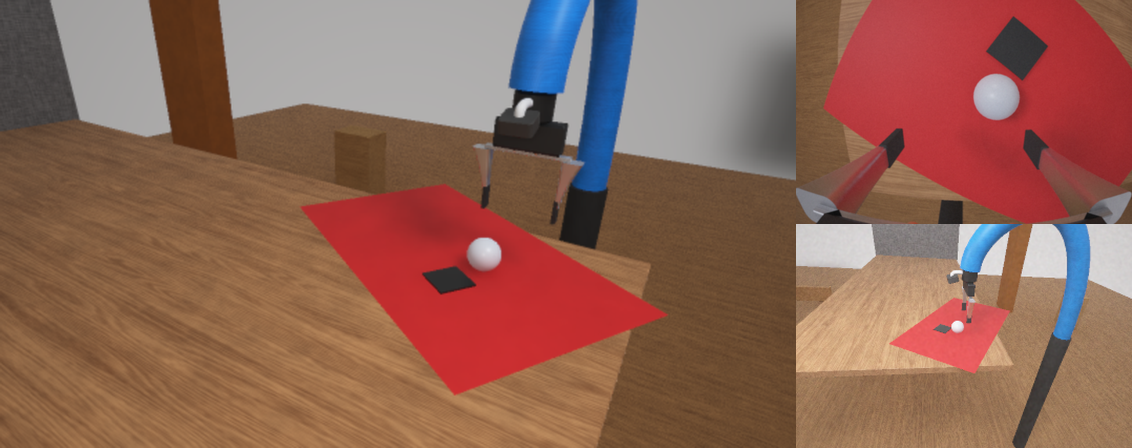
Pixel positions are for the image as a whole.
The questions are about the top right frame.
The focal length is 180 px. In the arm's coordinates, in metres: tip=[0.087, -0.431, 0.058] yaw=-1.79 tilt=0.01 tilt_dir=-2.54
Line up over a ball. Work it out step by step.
Ball: pixel (996, 97)
Spot straight below the gripper: (963, 110)
Offset right in the image ≈ 0.035 m
Offset up in the image ≈ 0.030 m
Image right, in the arm's axes = (cos(yaw), sin(yaw)) = (cos(-1.79), sin(-1.79)) = (-0.217, -0.976)
Image up, in the arm's axes = (-sin(yaw), cos(yaw)) = (0.976, -0.217)
Move = offset right × image right + offset up × image up = 0.035 × (-0.217, -0.976) + 0.030 × (0.976, -0.217) = (0.022, -0.041) m
New position = tip + move = (0.087, -0.431) + (0.022, -0.041) = (0.109, -0.472) m
Distance to move = √(0.022² + (-0.041)²) = 0.047 m
Lined up before moving (within 0.02 m)? 0.047 ≥ 0.02, so no
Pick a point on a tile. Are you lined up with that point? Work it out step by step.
Tile: pixel (1017, 48)
Spot straight below the gripper: (963, 110)
Offset right in the image ≈ 0.072 m
Offset up in the image ≈ 0.090 m
Image right, in the arm's axes = (cos(yaw), sin(yaw)) = (cos(-1.79), sin(-1.79)) = (-0.217, -0.976)
Image up, in the arm's axes = (-sin(yaw), cos(yaw)) = (0.976, -0.217)
Move = offset right × image right + offset up × image up = 0.072 × (-0.217, -0.976) + 0.090 × (0.976, -0.217) = (0.072, -0.090) m
New position = tip + move = (0.087, -0.431) + (0.072, -0.090) = (0.159, -0.521) m
Distance to move = √(0.072² + (-0.090)²) = 0.115 m
Lined up (within 0.02 m)? 0.115 ≥ 0.02, so no
